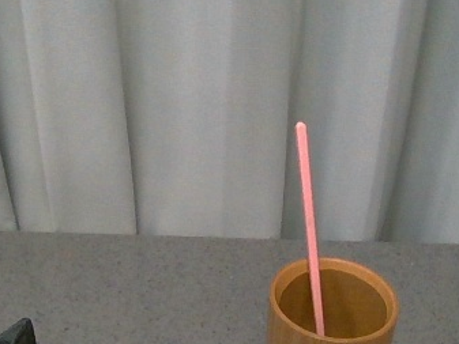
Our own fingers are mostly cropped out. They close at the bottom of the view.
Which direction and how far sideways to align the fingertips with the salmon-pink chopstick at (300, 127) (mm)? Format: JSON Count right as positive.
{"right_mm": 55}
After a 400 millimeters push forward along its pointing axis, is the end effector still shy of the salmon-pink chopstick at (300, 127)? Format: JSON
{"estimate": false}
